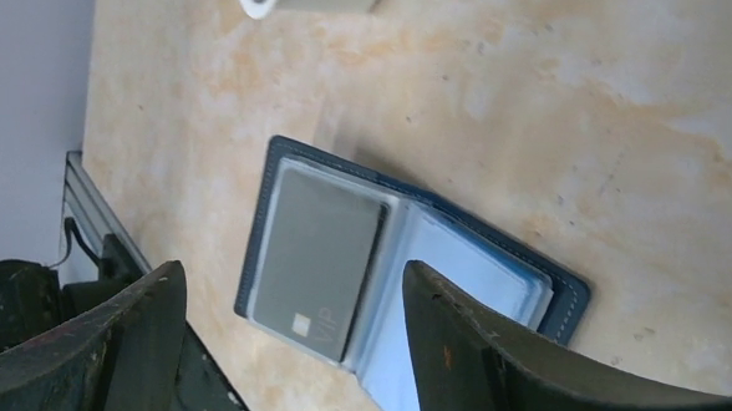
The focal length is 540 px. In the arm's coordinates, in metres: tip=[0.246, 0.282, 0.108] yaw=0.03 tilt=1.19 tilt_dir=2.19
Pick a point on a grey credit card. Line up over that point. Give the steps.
Grey credit card: at (329, 218)
Going straight down, the gripper lands at: (483, 255)
Offset right in the image ≈ -0.073 m
Offset up in the image ≈ 0.012 m
Image right, in the arm's axes = (cos(yaw), sin(yaw)) = (cos(0.03), sin(0.03)) = (1.000, 0.030)
Image up, in the arm's axes = (-sin(yaw), cos(yaw)) = (-0.030, 1.000)
Move = offset right * image right + offset up * image up = -0.073 * (1.000, 0.030) + 0.012 * (-0.030, 1.000) = (-0.073, 0.010) m
Goal = tip + move = (0.246, 0.282) + (-0.073, 0.010) = (0.173, 0.292) m
Distance to move = sqrt((-0.073)^2 + 0.010^2) = 0.074 m
Lined up before moving (within 0.02 m)? 0.074 >= 0.02, so no
